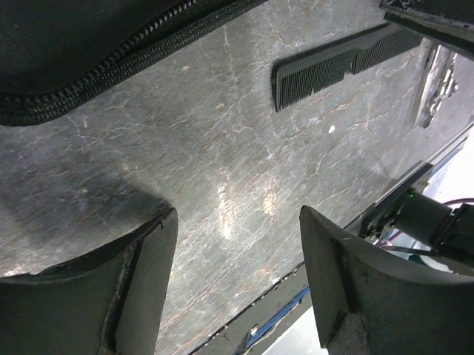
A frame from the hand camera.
Q1. How far ahead of your fingertips is the black comb @ (304, 74), counting only the way the gripper faces? (in inches)
A1. 2.9

Q2. Where's the black comb @ (304, 74) relative to the claw, left or right?
A2. right

